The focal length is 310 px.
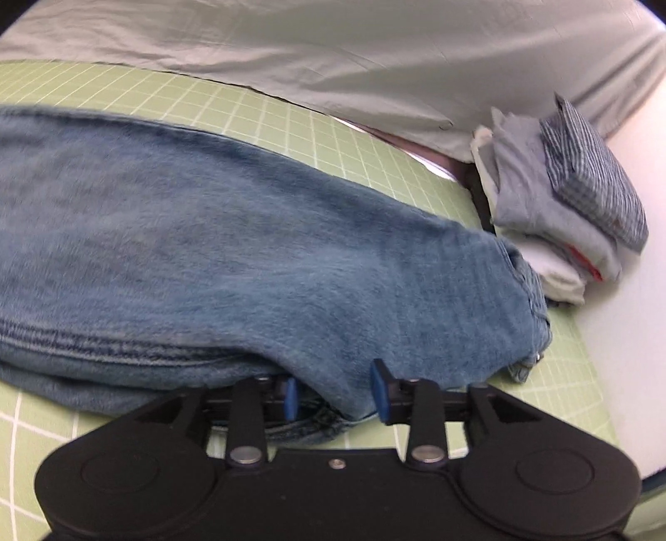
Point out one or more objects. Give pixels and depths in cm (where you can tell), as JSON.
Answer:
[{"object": "mat", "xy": [575, 375], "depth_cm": 40.0}, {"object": "jeans", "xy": [250, 250]}]

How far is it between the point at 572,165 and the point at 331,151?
35.6 centimetres

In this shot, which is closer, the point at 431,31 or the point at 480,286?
the point at 480,286

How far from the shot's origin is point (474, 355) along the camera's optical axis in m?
0.239

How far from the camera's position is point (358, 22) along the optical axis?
0.350 meters

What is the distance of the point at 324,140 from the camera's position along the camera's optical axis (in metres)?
0.412

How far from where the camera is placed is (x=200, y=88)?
1.148 ft

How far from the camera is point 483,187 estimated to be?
537 mm

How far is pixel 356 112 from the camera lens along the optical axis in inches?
19.00

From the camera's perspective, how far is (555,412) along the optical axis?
0.308 m

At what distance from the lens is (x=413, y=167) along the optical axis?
0.523 meters

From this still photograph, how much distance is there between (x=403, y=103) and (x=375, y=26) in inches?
6.33

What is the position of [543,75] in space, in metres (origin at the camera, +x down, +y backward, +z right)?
(-0.413, -0.393, 0.397)

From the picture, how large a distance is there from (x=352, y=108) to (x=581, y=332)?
64.7 cm

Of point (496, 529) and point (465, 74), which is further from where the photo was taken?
point (465, 74)

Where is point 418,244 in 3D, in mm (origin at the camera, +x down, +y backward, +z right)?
(-41, -284, 75)

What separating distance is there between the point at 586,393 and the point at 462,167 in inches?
20.31

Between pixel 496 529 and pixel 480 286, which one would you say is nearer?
pixel 496 529
